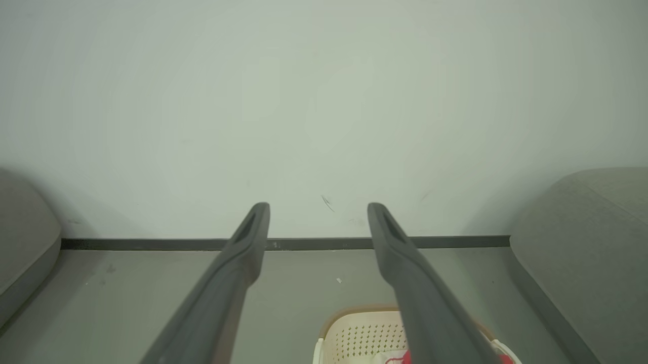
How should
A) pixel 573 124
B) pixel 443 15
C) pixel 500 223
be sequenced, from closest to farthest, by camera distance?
1. pixel 443 15
2. pixel 573 124
3. pixel 500 223

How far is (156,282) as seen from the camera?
0.634 m

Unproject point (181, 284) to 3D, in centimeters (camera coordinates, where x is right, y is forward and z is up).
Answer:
(-36.6, 63.3, -28.2)

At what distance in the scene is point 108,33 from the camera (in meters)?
0.454

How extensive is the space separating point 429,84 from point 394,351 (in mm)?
535

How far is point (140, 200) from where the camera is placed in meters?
0.666

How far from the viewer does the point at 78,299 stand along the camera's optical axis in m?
0.581

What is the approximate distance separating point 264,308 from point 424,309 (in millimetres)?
612

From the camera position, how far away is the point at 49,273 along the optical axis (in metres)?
0.631

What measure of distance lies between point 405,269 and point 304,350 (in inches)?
21.68

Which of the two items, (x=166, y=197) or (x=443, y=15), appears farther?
(x=166, y=197)

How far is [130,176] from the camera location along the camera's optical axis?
0.625 meters

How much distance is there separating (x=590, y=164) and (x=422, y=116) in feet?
1.559

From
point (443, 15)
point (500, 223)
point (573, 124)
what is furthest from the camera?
point (500, 223)

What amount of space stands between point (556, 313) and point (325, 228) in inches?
21.58

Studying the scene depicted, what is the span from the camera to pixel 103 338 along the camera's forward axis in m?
0.508

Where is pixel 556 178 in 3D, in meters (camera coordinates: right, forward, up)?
(0.605, 0.624, -0.007)

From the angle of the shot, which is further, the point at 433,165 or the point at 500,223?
the point at 500,223

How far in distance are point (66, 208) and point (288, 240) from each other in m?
0.641

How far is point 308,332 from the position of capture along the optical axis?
0.539 m

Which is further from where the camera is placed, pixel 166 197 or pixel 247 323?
pixel 166 197

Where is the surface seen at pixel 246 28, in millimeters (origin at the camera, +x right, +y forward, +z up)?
(-142, 455, 273)

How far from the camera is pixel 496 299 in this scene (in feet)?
1.987
